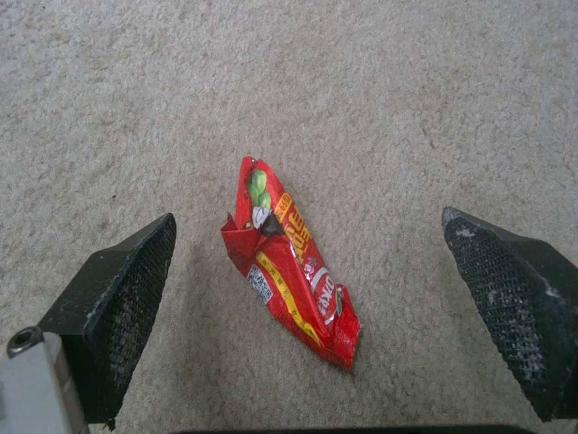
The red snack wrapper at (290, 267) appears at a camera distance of one hundred twenty-seven millimetres.
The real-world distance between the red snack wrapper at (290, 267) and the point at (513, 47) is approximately one hundred ninety-three millimetres.
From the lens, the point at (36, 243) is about one hundred forty-three millimetres away.
